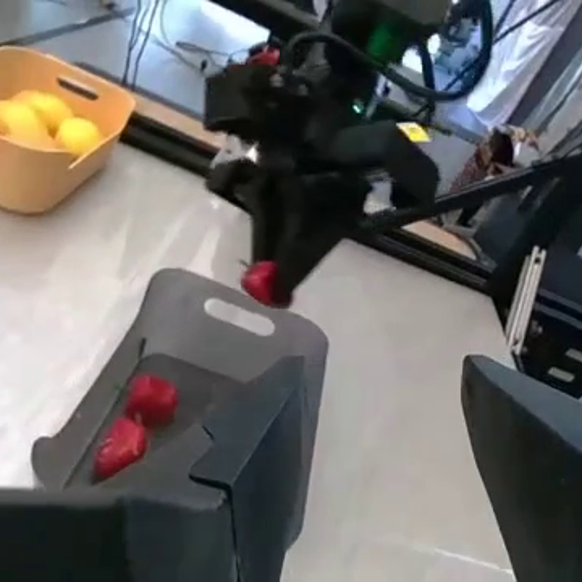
- Does moving the terracotta basket at [25, 178] to the image centre require increasing its x-coordinate?
[1] no
[2] yes
- [2]
- After mirroring the image left-to-right, is the terracotta basket at [25, 178] on the left or right side?
[1] left
[2] right
- [2]
